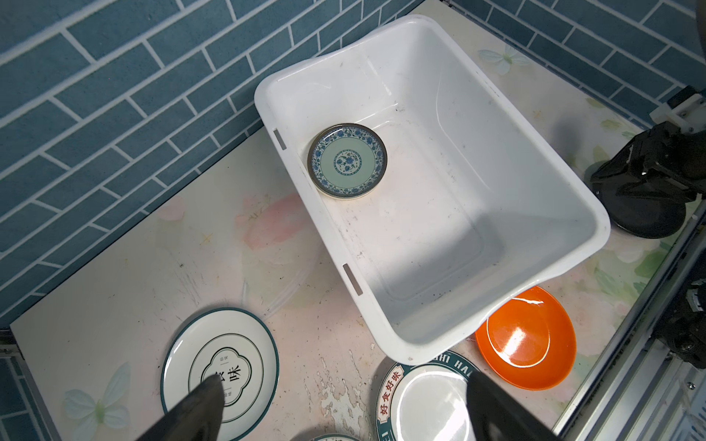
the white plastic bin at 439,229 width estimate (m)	0.318
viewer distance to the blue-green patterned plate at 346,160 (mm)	474
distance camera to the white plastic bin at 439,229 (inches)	17.6
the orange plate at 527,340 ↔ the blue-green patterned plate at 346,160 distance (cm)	41.7
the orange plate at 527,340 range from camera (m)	0.394
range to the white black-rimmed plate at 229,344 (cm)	40.0
